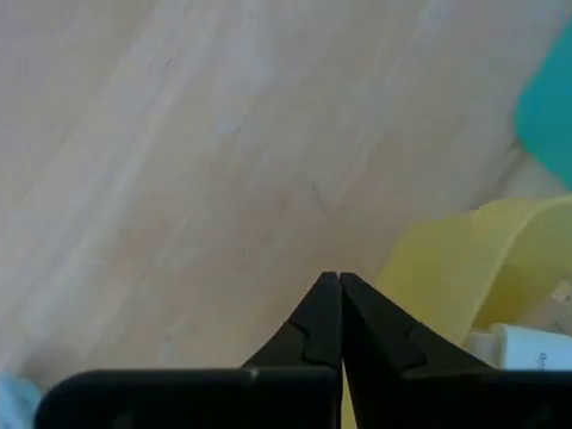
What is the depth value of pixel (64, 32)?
12.5 centimetres
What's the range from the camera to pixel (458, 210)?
14.5 centimetres
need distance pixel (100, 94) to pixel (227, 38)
4.5 centimetres
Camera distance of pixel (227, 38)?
13.0 centimetres
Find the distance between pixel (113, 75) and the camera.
12.7 centimetres
